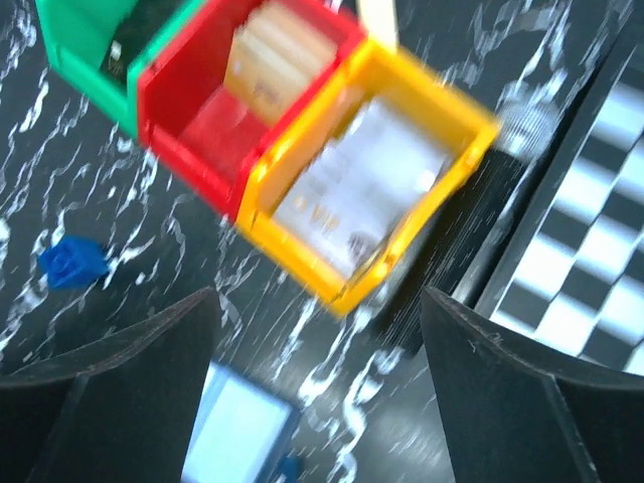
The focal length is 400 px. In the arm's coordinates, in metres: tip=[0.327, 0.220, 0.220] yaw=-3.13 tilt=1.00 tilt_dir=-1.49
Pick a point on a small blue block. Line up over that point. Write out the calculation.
Small blue block: at (74, 262)
Where the gripper would land: (341, 298)
Offset right in the image ≈ -0.232 m
Offset up in the image ≈ 0.030 m
Image right, in the arm's axes = (cos(yaw), sin(yaw)) = (cos(-3.13), sin(-3.13)) = (-1.000, -0.012)
Image up, in the arm's axes = (-sin(yaw), cos(yaw)) = (0.012, -1.000)
Move = offset right × image right + offset up × image up = -0.232 × (-1.000, -0.012) + 0.030 × (0.012, -1.000) = (0.232, -0.027) m
New position = tip + move = (0.327, 0.220) + (0.232, -0.027) = (0.559, 0.193) m
Length of the move = √(0.232² + (-0.027)²) = 0.234 m
Lined up already (within 0.02 m)? 0.234 ≥ 0.02, so no
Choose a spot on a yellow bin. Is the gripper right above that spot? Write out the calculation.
Yellow bin: at (376, 70)
Where the gripper would land: (341, 298)
Offset right in the image ≈ 0.029 m
Offset up in the image ≈ 0.176 m
Image right, in the arm's axes = (cos(yaw), sin(yaw)) = (cos(-3.13), sin(-3.13)) = (-1.000, -0.012)
Image up, in the arm's axes = (-sin(yaw), cos(yaw)) = (0.012, -1.000)
Move = offset right × image right + offset up × image up = 0.029 × (-1.000, -0.012) + 0.176 × (0.012, -1.000) = (-0.027, -0.176) m
New position = tip + move = (0.327, 0.220) + (-0.027, -0.176) = (0.300, 0.044) m
Length of the move = √((-0.027)² + (-0.176)²) = 0.178 m
Lined up (within 0.02 m)? 0.178 ≥ 0.02, so no
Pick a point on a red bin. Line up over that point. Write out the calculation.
Red bin: at (202, 131)
Where the gripper would land: (341, 298)
Offset right in the image ≈ -0.135 m
Offset up in the image ≈ 0.158 m
Image right, in the arm's axes = (cos(yaw), sin(yaw)) = (cos(-3.13), sin(-3.13)) = (-1.000, -0.012)
Image up, in the arm's axes = (-sin(yaw), cos(yaw)) = (0.012, -1.000)
Move = offset right × image right + offset up × image up = -0.135 × (-1.000, -0.012) + 0.158 × (0.012, -1.000) = (0.137, -0.156) m
New position = tip + move = (0.327, 0.220) + (0.137, -0.156) = (0.464, 0.064) m
Length of the move = √(0.137² + (-0.156)²) = 0.208 m
Lined up already (within 0.02 m)? 0.208 ≥ 0.02, so no
